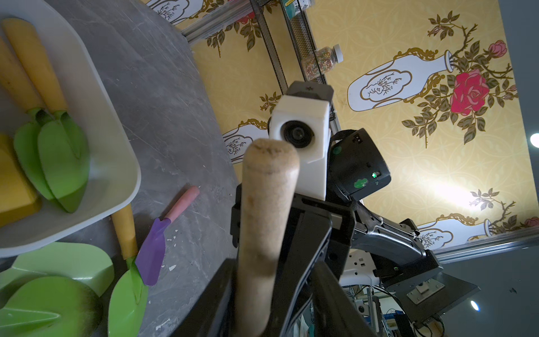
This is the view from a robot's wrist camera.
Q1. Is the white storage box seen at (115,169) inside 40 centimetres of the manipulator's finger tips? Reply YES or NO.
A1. YES

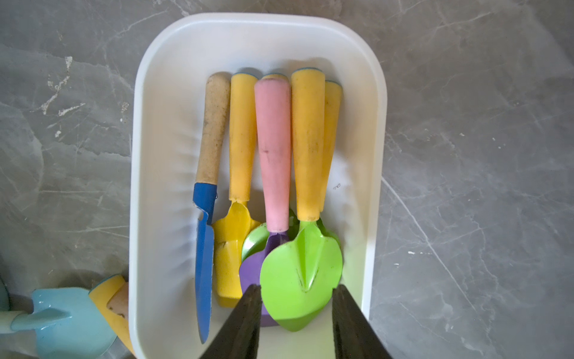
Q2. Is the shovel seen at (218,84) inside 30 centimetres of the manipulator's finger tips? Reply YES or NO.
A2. YES

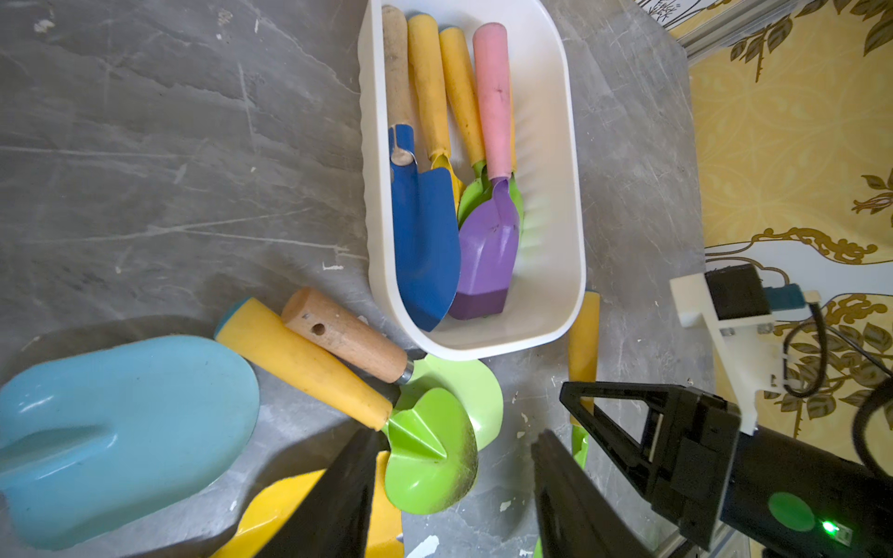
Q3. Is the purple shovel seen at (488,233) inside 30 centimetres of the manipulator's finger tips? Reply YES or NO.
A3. YES

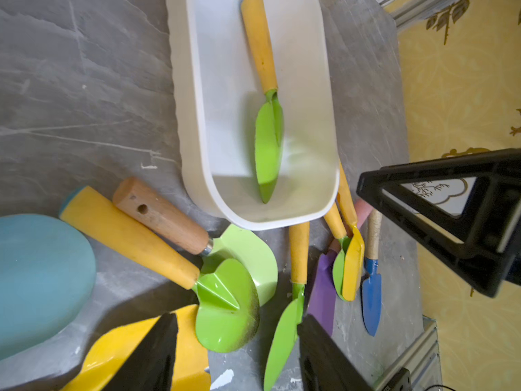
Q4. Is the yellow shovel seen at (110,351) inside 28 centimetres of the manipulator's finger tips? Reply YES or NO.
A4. YES

